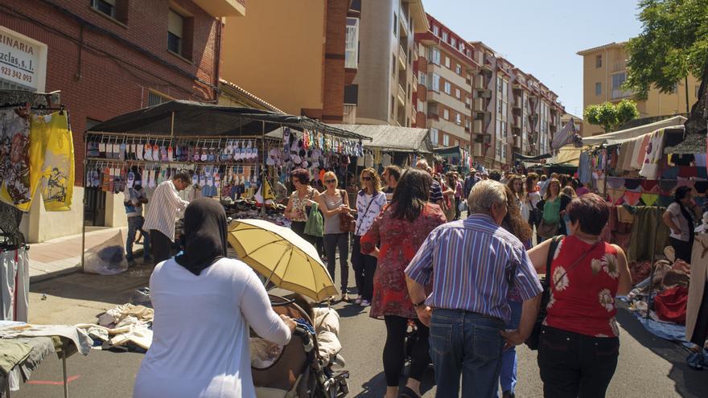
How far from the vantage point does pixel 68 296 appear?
830 cm

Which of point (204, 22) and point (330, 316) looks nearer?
point (330, 316)

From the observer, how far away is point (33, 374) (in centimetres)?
534

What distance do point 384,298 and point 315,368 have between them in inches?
31.5

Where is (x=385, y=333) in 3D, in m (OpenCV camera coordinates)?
(0.38, 1.60, 6.77)

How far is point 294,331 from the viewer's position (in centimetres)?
345

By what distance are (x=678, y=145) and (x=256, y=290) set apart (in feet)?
21.8

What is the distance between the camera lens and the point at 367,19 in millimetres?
36438

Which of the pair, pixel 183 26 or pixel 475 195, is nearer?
pixel 475 195

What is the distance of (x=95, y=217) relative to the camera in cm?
1420

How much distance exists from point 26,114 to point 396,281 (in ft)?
14.4

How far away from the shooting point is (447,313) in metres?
3.18

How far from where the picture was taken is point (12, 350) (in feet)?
10.5

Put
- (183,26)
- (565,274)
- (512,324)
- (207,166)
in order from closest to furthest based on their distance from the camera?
(565,274)
(512,324)
(207,166)
(183,26)

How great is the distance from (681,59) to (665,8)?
9068 mm

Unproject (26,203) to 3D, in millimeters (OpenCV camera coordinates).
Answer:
(-3382, 50, 5852)

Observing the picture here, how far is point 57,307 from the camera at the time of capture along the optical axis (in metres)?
7.71

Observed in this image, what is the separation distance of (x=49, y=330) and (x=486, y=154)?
71805 millimetres

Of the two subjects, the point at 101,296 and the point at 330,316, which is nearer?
the point at 330,316

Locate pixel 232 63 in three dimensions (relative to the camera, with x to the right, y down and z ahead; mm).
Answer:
(-5946, -6633, 27672)

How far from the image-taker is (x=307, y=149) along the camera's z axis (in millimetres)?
11211

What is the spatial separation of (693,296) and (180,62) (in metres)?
14.9

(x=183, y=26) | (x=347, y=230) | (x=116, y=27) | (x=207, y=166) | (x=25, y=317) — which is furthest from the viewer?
(x=183, y=26)
